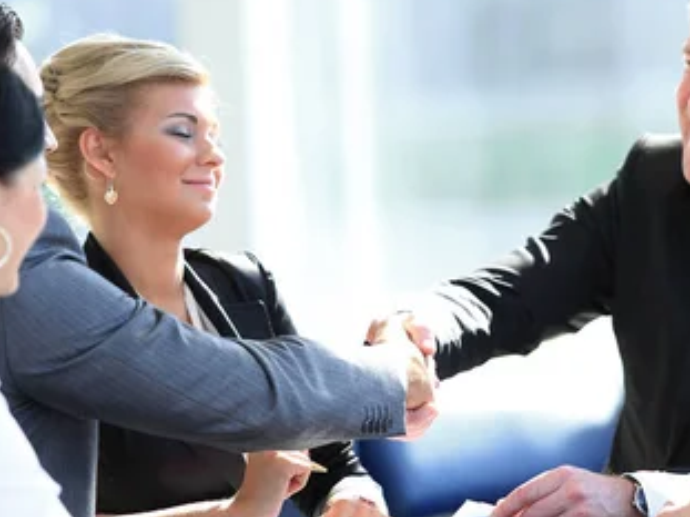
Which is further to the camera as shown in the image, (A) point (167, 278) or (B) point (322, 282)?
(B) point (322, 282)

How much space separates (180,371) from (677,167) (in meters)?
1.87

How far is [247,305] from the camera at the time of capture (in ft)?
21.0

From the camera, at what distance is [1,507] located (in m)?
3.85

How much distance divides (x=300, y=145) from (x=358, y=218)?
0.29 meters

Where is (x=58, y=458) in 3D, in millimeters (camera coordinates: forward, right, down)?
(5071, -365, 254)

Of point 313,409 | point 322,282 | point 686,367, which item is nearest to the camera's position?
point 313,409

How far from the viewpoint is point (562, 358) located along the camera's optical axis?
8767 millimetres

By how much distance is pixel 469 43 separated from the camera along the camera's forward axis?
38.0ft

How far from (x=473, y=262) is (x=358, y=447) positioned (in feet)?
15.5

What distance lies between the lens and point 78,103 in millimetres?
6224

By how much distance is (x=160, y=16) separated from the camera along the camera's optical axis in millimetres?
12176

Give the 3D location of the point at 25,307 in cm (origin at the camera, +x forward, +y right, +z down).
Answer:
(488, -39, 6)

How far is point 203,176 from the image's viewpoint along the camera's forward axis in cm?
619

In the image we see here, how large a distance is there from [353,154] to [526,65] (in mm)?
585

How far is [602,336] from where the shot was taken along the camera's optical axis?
363 inches

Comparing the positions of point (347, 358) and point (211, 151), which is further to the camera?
point (211, 151)

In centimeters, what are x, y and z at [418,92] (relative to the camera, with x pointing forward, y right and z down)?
(1157, 21, -48)

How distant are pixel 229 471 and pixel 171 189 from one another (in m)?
0.44

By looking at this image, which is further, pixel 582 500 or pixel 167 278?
pixel 167 278

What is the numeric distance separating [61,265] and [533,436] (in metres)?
2.22

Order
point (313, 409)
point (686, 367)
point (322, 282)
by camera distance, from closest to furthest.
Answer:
point (313, 409) < point (686, 367) < point (322, 282)

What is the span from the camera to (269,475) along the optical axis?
562cm
